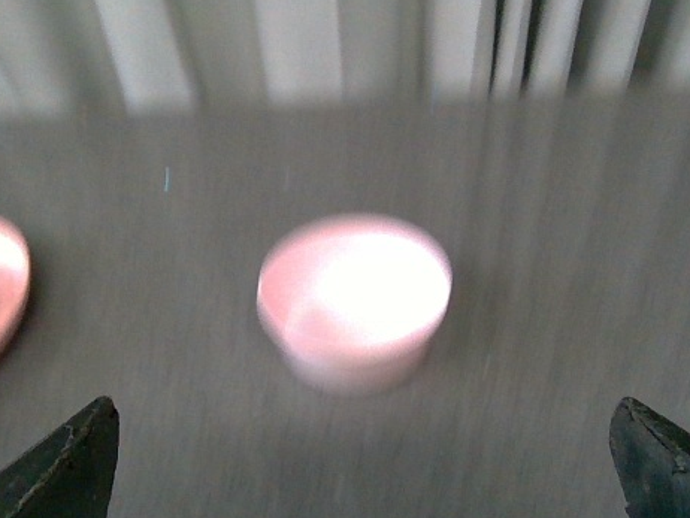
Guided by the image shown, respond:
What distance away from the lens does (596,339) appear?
34.4 centimetres

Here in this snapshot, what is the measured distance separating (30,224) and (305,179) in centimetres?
21.8

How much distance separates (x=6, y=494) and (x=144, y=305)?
323 mm

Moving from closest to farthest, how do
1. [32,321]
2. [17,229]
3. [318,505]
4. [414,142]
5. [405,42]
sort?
[318,505]
[32,321]
[17,229]
[414,142]
[405,42]

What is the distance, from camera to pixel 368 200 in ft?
1.46

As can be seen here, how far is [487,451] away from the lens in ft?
0.98

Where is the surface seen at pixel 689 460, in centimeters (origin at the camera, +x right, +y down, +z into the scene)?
(4.8, 2.8, 8.3)

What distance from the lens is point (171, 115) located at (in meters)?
0.55

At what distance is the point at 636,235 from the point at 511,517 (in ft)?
0.73

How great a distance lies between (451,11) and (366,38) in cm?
9.4

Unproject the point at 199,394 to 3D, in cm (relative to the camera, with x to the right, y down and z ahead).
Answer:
(-8.2, 7.7, 33.0)

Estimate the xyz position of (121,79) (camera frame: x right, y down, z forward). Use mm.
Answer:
(-221, -177, 582)

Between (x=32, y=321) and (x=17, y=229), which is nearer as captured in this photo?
(x=32, y=321)

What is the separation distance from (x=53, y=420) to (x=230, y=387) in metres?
0.10

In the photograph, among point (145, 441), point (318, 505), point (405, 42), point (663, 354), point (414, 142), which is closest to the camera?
point (318, 505)

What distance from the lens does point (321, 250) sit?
39.8 cm

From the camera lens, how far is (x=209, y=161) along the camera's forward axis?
50.5 cm

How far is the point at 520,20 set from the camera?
595 millimetres

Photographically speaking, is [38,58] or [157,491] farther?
[38,58]

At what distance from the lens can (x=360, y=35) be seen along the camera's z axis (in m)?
0.61

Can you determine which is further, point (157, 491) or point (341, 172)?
point (341, 172)

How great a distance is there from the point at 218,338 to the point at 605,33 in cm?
48.8

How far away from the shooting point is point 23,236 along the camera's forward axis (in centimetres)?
44.1
